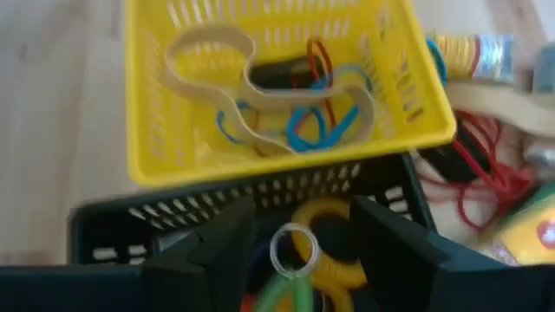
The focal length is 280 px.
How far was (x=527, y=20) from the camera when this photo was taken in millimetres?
219

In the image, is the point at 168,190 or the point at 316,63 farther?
the point at 316,63

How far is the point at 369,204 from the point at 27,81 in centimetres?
23.9

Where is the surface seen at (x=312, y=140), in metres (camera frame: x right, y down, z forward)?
(0.022, -0.012, 0.186)

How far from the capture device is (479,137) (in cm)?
17.9

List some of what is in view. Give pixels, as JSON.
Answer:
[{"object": "black mesh tray", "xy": [130, 227]}, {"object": "yellow ring", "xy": [332, 263]}, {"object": "small metal ring", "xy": [293, 250]}]

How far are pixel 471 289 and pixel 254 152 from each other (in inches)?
5.74

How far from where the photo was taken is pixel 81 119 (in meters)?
0.187

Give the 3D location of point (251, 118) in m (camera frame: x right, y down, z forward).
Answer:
(-0.019, -0.027, 0.190)

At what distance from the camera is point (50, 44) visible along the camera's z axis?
0.202 meters

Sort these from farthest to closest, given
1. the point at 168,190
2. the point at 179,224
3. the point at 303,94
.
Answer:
the point at 303,94 > the point at 179,224 > the point at 168,190

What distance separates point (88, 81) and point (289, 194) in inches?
6.43

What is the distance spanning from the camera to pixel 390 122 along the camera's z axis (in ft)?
0.600

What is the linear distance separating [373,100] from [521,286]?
0.165 metres

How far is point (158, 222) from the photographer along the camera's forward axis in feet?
0.497

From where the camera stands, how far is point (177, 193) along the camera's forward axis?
12.7 cm

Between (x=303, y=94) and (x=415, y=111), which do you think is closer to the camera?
(x=415, y=111)

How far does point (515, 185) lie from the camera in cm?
17.3
